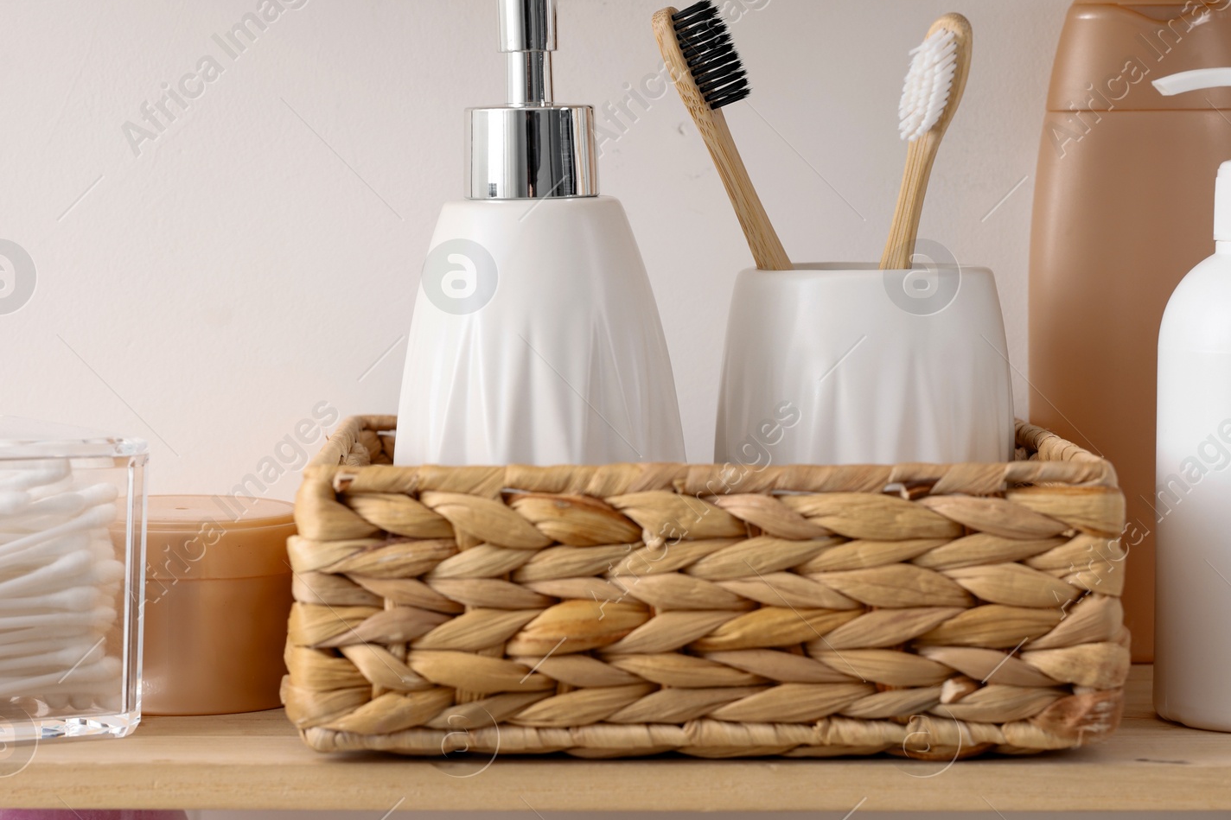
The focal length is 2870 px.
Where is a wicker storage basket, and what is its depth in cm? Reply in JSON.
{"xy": [708, 608], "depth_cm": 74.8}
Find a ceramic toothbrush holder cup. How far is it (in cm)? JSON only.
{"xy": [865, 366], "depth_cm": 78.1}
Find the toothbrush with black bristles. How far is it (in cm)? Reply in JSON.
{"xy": [705, 103], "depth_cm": 80.8}
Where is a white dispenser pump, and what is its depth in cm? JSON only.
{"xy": [536, 273], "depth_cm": 77.6}
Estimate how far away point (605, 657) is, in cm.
75.1
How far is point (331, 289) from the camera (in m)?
0.922
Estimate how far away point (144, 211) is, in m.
0.920
